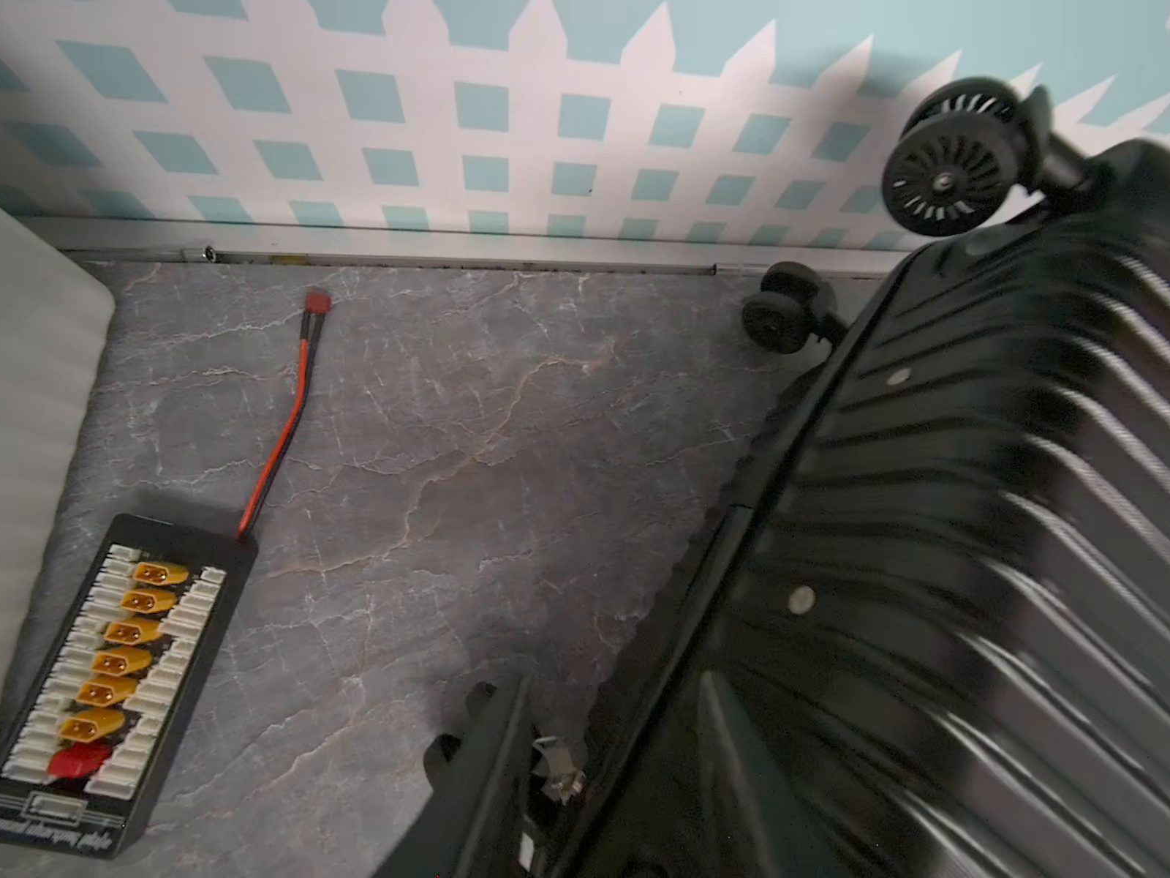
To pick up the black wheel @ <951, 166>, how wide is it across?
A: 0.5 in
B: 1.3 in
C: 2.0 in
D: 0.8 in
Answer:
C
